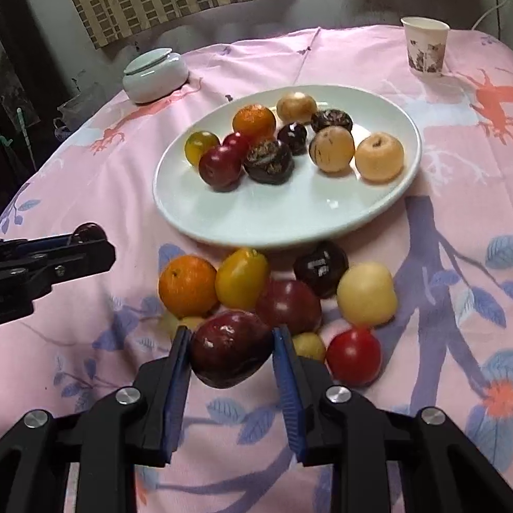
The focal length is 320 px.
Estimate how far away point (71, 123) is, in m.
1.087
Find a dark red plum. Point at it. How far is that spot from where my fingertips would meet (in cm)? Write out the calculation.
Where the fingertips would meet: at (237, 342), depth ≈ 12.9 cm
Dark red plum: at (231, 349), depth ≈ 10.8 cm
Ahead = object depth - fingertip depth = 10.8 - 12.9 = -2.1 cm
Right of the fingertips ≈ -0.2 cm
Down from the fingertips ≈ -0.4 cm
Total distance = sqrt(ahead^2 + right^2 + down^2) = sqrt((-2.1)^2 + (-0.2)^2 + (-0.4)^2) = 2.1 cm
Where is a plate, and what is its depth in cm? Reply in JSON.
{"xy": [291, 222], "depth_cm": 25.0}
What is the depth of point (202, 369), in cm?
10.8
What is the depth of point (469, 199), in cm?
20.7
